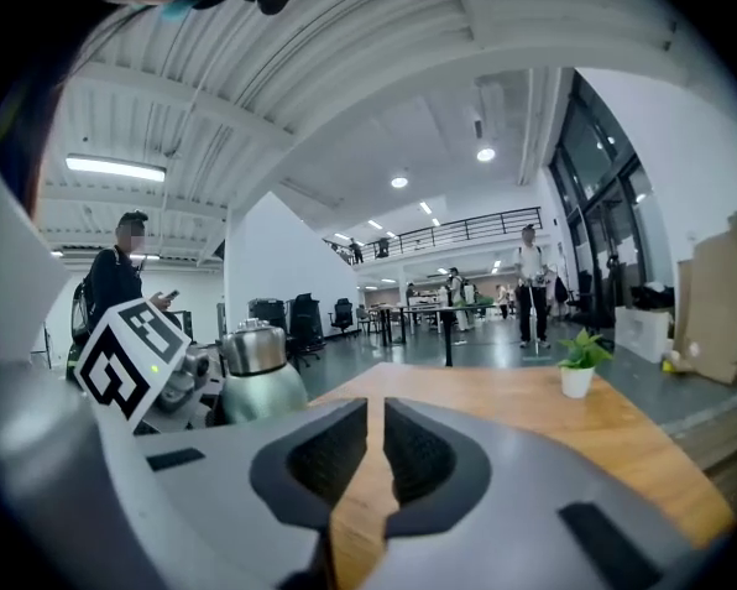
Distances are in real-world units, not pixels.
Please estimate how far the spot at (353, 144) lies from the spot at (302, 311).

roughly 2.82 meters

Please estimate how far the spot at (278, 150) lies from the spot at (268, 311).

roughly 2.01 meters

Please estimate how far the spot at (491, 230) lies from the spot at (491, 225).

roughly 0.15 meters

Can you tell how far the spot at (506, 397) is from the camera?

Its depth is about 0.44 meters.

